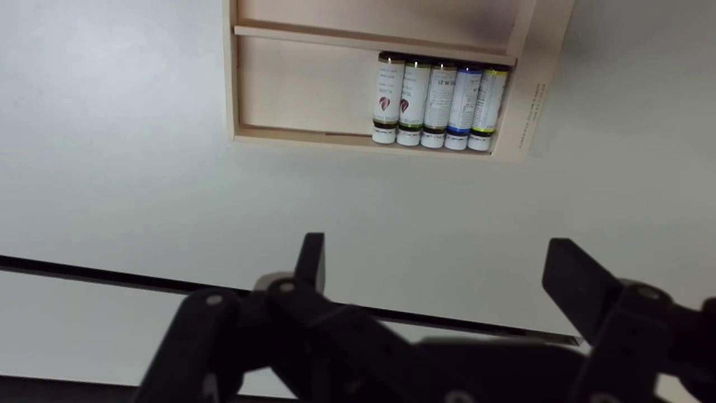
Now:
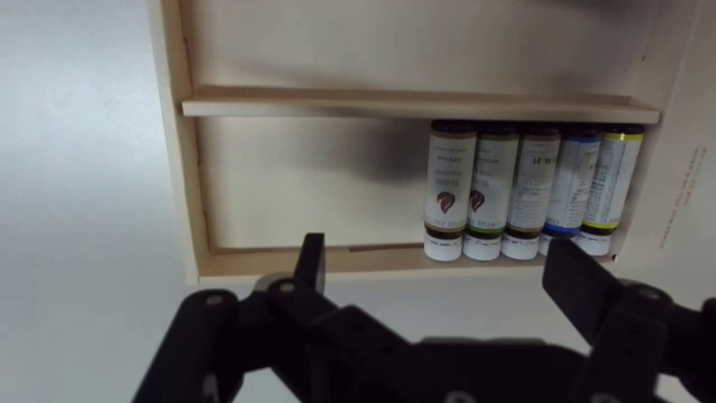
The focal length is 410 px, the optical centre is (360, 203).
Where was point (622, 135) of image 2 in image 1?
[494, 71]
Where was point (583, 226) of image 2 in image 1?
[471, 130]
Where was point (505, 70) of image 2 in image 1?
[426, 25]
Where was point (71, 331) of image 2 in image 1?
[150, 170]
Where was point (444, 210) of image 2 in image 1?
[383, 109]
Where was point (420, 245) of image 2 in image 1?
[370, 135]
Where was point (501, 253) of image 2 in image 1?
[420, 142]
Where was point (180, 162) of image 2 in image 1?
[230, 62]
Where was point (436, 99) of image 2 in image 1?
[383, 40]
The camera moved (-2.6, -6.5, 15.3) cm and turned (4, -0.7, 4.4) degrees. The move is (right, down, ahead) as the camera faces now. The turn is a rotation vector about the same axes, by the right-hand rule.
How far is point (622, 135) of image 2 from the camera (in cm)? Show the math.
In image 1: (494, 71)
Lens distortion: small
Corrected for the turn = (494, 71) rotated by (-4, 0.7, -4.4) degrees = (487, 92)
Shift in x = 487 − 622 = -135 px
Pixels from centre = 487 − 360 = 127 px
Depth = (focal length × move right − pixels from centre × move ahead) / shift = (410 × (-2.6) − 127 × 15.3) / (-135) = (-1066 − 1943.1) / (-135) = -3009.1 / (-135) = 22.3 cm
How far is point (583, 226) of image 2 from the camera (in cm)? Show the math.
In image 1: (471, 130)
Lens distortion: small
Corrected for the turn = (471, 130) rotated by (-4, 0.7, -4.4) degrees = (470, 151)
Shift in x = 470 − 583 = -113 px
Pixels from centre = 470 − 360 = 110 px
Depth = (focal length × move right − pixels from centre × move ahead) / shift = (410 × (-2.6) − 110 × 15.3) / (-113) = (-1066 − 1683) / (-113) = -2749 / (-113) = 24.3 cm
